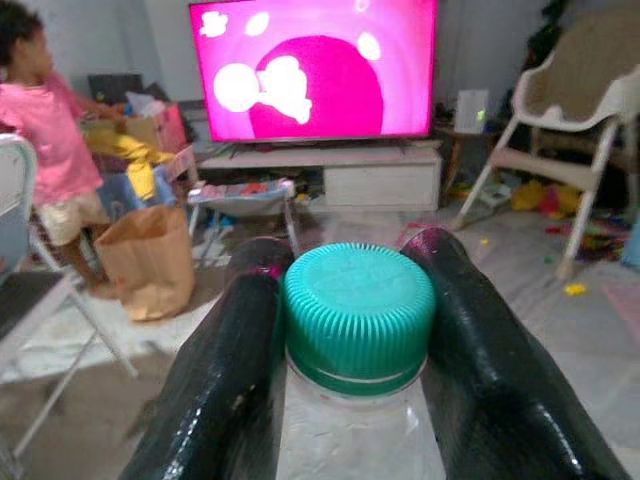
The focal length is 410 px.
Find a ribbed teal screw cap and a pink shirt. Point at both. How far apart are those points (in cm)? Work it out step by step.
Ribbed teal screw cap: pixel (358, 300), depth ≈ 7.1 cm
Pink shirt: pixel (43, 114), depth ≈ 125.0 cm
Difference in the image plane ≈ 94.0 cm
Depth difference = 125.0 - 7.1 = 117.9 cm
Distance = √(difference in the image plane² + depth difference²) = √(94.0² + 117.9²) = 150.8 cm
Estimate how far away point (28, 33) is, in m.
1.17
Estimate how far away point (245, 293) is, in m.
0.07
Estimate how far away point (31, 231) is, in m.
0.98
